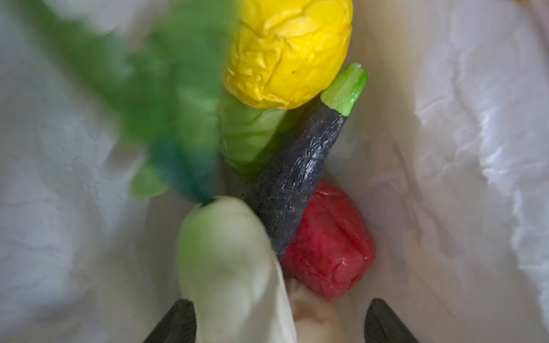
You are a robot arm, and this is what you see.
(1) Under 7.8 inches from the camera, the yellow fruit near [287, 24]? Answer yes or no.
Solution: yes
(2) i need the depth for point [478, 90]
In inches, please. Roughly is fine.
Solution: around 3 inches
(3) please estimate depth for the pale green cabbage near [251, 135]
In inches, please. Roughly is fine.
Solution: around 7 inches
(4) I want the one farther from the camera, point [234, 269] or point [521, 134].
Solution: point [234, 269]
(5) Looking at this photo, is the white radish near [229, 254] or point [520, 169] farther from where the picture was taken?
Solution: the white radish near [229, 254]
(6) Measure how far the yellow fruit near [287, 24] and the pale green cabbage near [251, 135] are from each other. In inches, please. Roughly is fine.
Solution: around 3 inches
(7) Of point [288, 123] and point [503, 61], which lies nearer to the camera?
Solution: point [503, 61]
